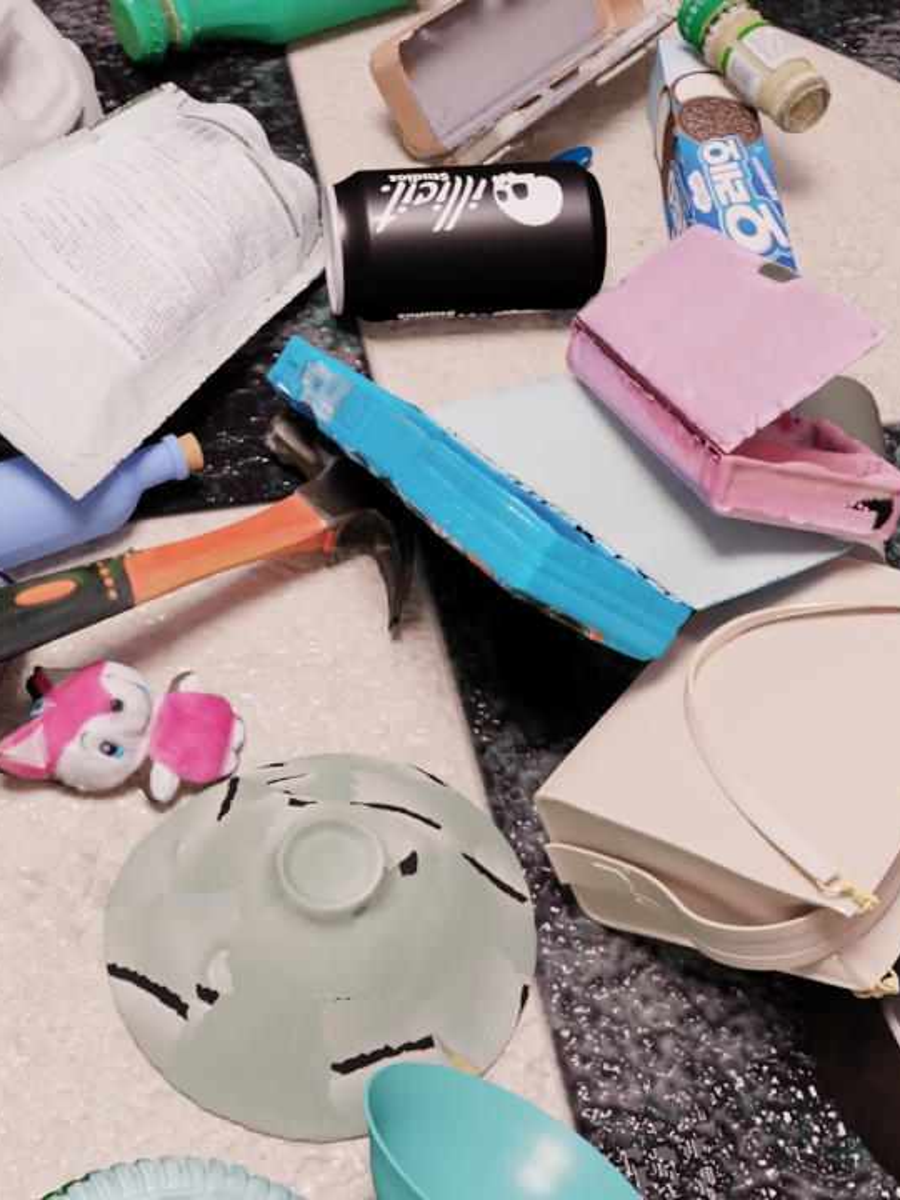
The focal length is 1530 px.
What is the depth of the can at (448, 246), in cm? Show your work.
Opposite edges: (330, 253), (606, 228)
Real size ~ 15.1 cm
Apparent size = sqrt((606 - 330)**2 + (253 - 228)**2) = 277 px
Depth = focal length * real size / apparent size = 1530 * 15.1 / 277 = 83.4 cm
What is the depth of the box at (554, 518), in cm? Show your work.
Opposite edges: (293, 338), (731, 600)
Real size ~ 23.3 cm
Apparent size = sqrt((731 - 293)**2 + (600 - 338)**2) = 510 px
Depth = focal length * real size / apparent size = 1530 * 23.3 / 510 = 69.9 cm
